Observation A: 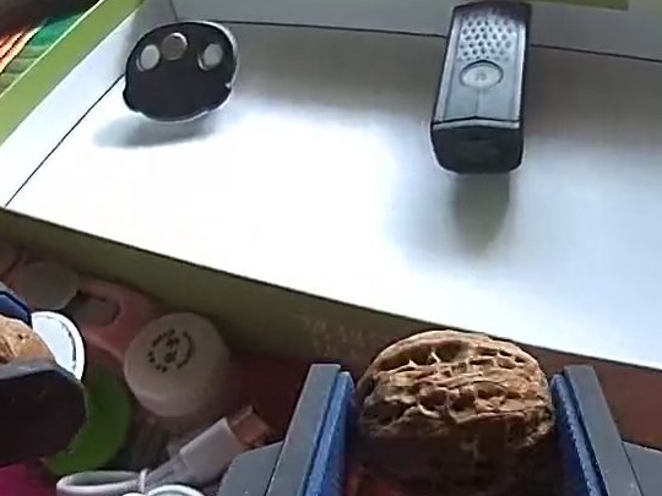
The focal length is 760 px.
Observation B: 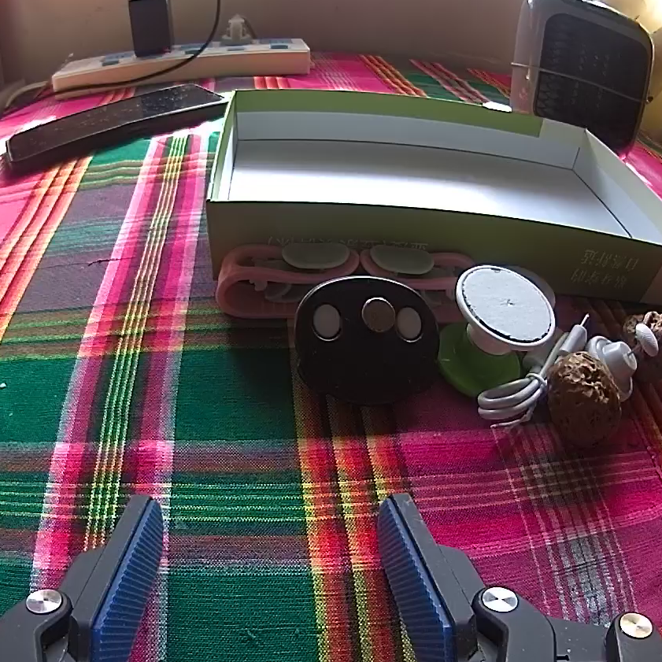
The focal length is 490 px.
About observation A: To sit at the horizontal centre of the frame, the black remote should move left.
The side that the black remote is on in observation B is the left.
